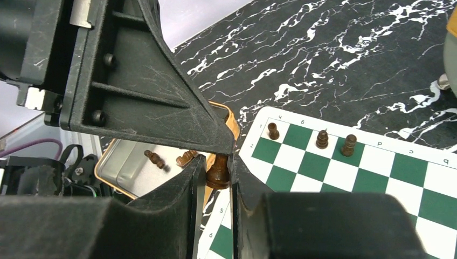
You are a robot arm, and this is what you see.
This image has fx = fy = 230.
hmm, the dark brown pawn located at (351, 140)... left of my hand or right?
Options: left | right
right
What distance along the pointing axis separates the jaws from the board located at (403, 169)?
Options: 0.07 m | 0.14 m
0.07 m
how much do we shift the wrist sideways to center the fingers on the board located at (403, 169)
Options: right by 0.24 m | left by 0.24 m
right by 0.24 m
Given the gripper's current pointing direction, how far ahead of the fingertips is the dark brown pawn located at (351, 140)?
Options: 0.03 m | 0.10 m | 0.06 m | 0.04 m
0.10 m
